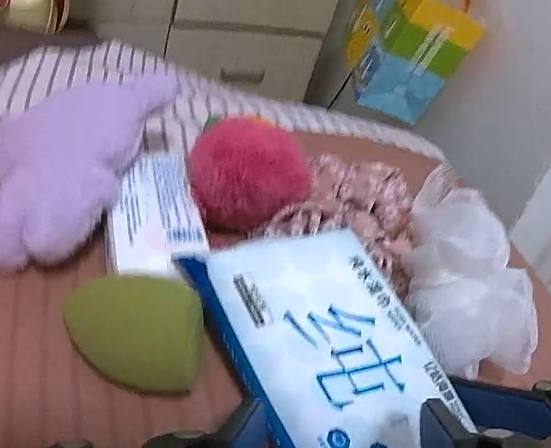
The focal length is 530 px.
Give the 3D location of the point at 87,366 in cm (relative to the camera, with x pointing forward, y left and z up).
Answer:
(17.8, 6.9, -5.0)

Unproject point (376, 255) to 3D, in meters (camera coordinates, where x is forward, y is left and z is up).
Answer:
(0.225, -0.043, -0.013)

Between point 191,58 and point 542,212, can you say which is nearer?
point 542,212

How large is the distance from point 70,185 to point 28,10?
1.882 ft

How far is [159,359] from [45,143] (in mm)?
111

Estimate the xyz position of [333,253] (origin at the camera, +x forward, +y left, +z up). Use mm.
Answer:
(206, -23, -11)

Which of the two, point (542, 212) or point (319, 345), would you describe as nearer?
point (319, 345)

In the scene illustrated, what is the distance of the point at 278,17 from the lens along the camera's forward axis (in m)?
1.021

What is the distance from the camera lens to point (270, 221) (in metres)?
0.242

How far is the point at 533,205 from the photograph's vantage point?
0.617 m

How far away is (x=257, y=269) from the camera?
0.183 metres

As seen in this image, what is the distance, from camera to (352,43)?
2.710 ft

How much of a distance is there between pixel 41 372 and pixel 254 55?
3.210ft

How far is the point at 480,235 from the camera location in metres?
0.207

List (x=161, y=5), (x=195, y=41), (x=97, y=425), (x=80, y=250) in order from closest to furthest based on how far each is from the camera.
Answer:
(x=97, y=425)
(x=80, y=250)
(x=161, y=5)
(x=195, y=41)

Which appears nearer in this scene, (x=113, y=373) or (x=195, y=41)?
(x=113, y=373)

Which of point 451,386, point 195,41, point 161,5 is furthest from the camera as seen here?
point 195,41

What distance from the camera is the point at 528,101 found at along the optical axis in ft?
1.989

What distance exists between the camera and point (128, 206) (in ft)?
0.735

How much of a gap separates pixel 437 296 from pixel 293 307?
0.061 metres

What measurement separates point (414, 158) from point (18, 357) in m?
0.314

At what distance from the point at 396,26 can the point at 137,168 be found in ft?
1.782

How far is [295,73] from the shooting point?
44.39 inches
